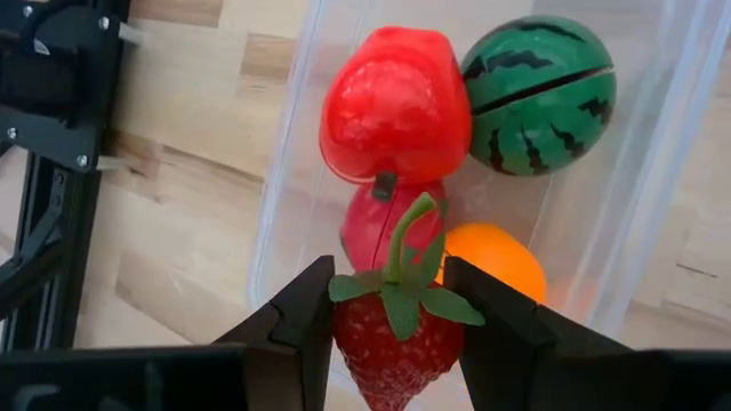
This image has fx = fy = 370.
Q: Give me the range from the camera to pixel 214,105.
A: Estimated at 26.9 centimeters.
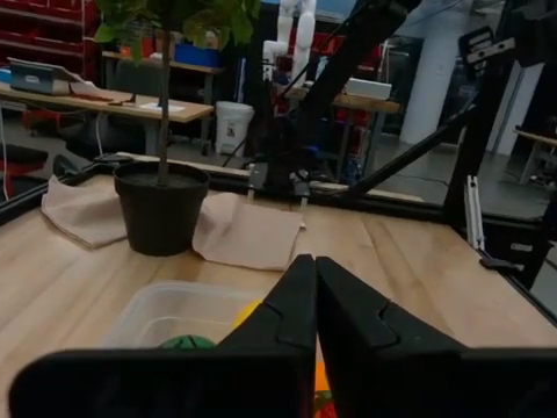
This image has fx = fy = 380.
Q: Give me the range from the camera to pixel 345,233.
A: Estimated at 64.6 centimeters.
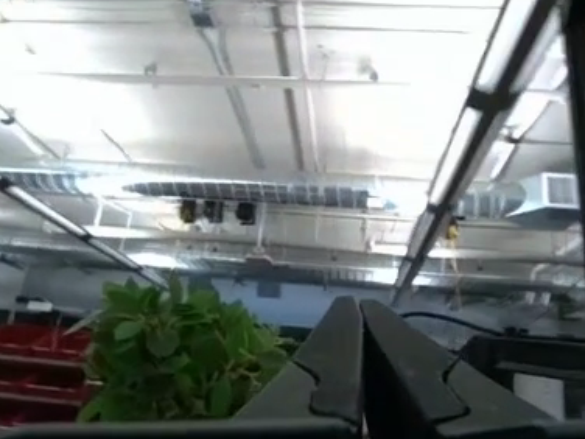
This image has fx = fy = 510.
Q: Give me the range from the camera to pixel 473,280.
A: Estimated at 456.7 centimeters.
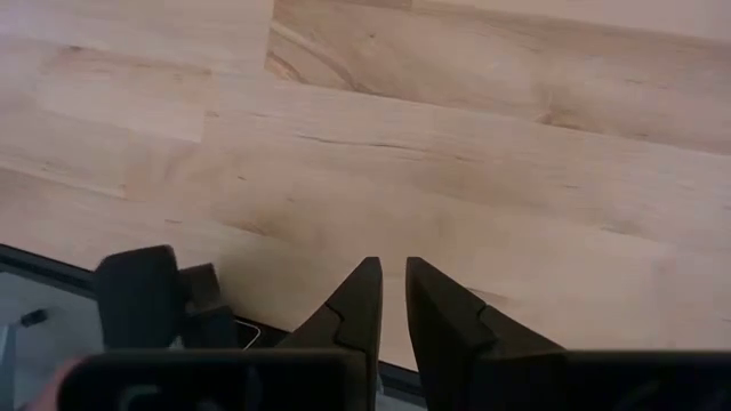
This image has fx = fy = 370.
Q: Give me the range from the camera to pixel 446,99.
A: Estimated at 19.6 centimeters.
